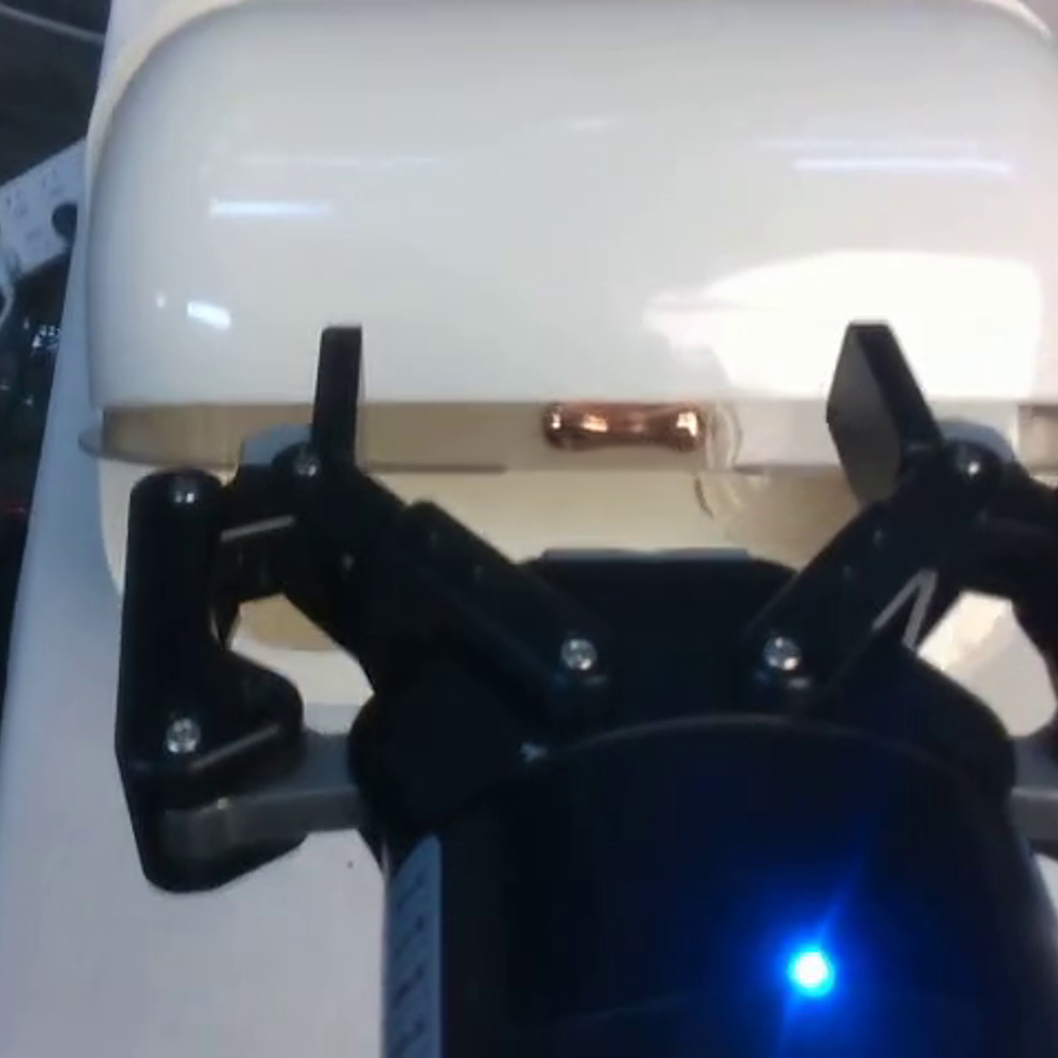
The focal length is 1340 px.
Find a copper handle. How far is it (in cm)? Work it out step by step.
Pixel: (627, 426)
Opposite edges: (543, 427), (706, 427)
Span in the image = 706 - 543 = 163 px
Actual span: about 4.3 cm
Depth = focal length * actual span / span in the image = 1340 * 4.3 / 163 = 35.3 cm
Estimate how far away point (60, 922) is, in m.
0.682
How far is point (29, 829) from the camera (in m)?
0.676
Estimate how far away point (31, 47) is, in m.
1.382
